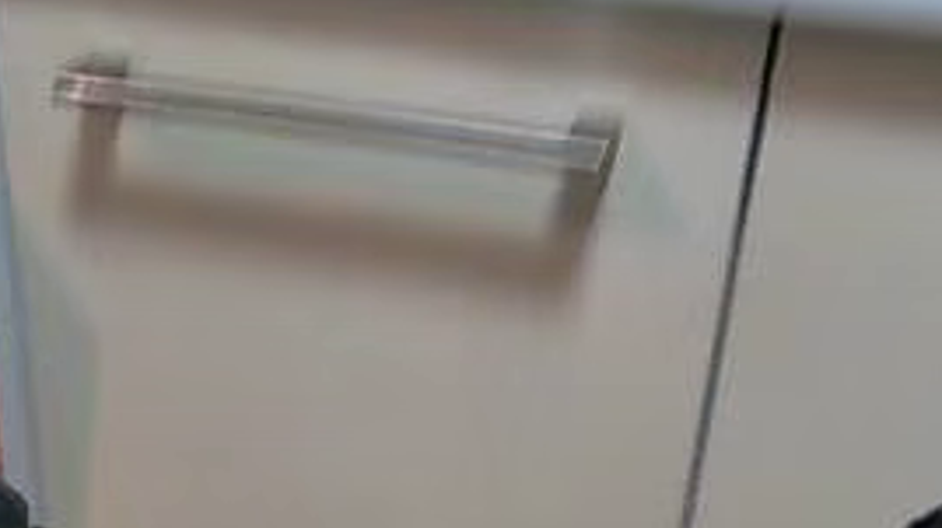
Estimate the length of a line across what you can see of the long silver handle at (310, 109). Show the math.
Physical span: about 21.2 cm
Endpoints: (58, 78), (617, 148)
Span in the image = sqrt((617 - 58)^2 + (148 - 78)^2) = 563 px
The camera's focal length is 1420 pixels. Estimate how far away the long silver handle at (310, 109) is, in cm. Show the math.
Depth = focal length * physical span / span in the image = 1420 * 21.2 / 563 = 53.5 cm
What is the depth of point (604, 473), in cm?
54.8
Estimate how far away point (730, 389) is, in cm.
51.2
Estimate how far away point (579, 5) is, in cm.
46.4
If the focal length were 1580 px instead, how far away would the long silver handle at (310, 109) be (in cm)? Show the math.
Depth = focal length * physical span / span in the image = 1580 * 21.2 / 563 = 59.5 cm
